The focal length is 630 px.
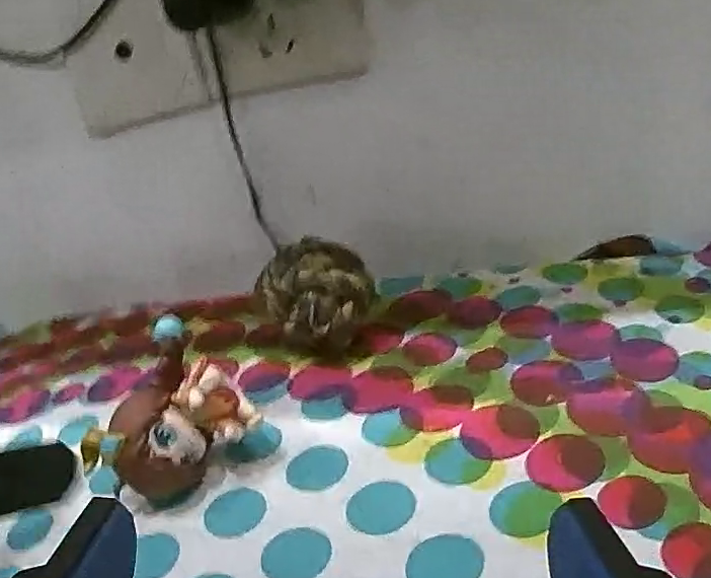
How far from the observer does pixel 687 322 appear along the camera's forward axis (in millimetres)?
255

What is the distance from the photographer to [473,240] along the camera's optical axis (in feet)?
1.116

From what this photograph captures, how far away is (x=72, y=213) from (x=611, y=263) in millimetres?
328

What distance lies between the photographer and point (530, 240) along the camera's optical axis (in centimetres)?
33.4

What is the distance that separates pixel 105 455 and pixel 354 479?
93 mm

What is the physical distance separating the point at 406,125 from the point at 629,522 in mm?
220

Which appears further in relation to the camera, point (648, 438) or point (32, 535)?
point (32, 535)

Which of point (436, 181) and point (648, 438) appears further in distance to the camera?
point (436, 181)

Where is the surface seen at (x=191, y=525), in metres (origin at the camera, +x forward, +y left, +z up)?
(0.216, 0.061, -0.088)

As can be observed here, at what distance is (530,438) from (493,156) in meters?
0.157

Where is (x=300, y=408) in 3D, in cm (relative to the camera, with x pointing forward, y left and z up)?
(26.7, 2.4, -5.2)

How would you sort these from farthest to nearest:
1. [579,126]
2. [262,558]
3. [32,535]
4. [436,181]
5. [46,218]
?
[46,218] → [436,181] → [579,126] → [32,535] → [262,558]

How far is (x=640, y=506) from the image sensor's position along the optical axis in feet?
0.587

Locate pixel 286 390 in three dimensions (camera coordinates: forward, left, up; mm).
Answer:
(279, 31, -46)

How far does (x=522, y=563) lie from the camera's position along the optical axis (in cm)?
17.3

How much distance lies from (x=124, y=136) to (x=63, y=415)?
16.4cm

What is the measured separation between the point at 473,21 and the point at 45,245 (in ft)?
1.013

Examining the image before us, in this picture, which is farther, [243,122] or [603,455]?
[243,122]

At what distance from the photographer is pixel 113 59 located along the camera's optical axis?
0.315 meters

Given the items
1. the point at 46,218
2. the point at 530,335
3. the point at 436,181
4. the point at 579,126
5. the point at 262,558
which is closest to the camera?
the point at 262,558

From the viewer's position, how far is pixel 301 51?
0.299m

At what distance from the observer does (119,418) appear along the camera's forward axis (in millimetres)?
222

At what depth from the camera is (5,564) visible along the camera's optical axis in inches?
8.32
